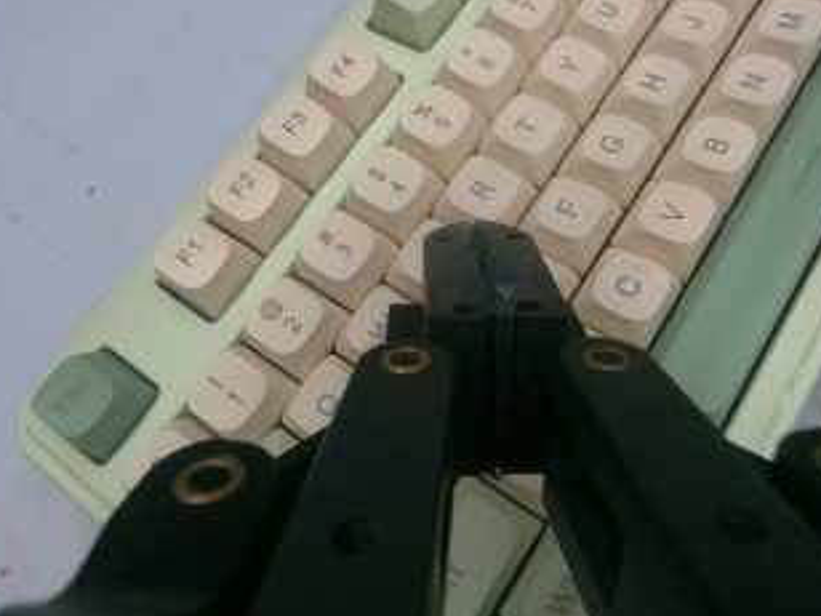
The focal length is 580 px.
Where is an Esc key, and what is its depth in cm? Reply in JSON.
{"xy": [89, 398], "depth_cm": 11.9}
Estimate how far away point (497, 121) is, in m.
0.132
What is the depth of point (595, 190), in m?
0.123
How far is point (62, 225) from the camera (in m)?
0.189
